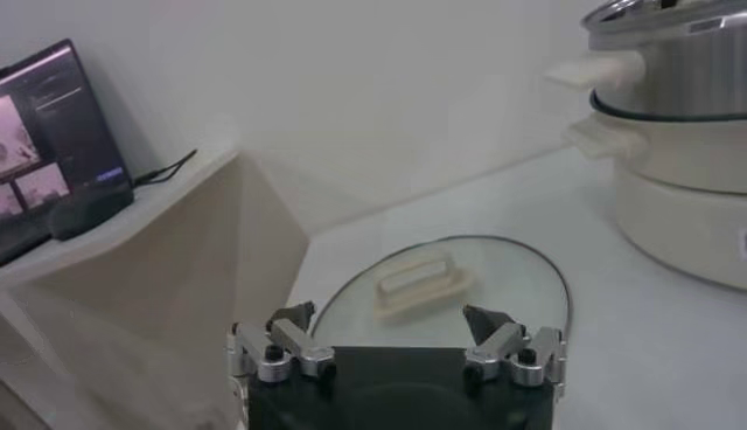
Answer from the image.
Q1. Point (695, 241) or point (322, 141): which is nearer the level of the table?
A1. Point (695, 241)

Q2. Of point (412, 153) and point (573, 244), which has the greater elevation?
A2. Point (412, 153)

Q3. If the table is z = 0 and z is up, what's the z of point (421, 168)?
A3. Around 1.8in

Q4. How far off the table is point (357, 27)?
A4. Around 11.3in

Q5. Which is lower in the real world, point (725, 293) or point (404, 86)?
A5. Point (725, 293)

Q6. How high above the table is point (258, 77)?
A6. Around 10.9in

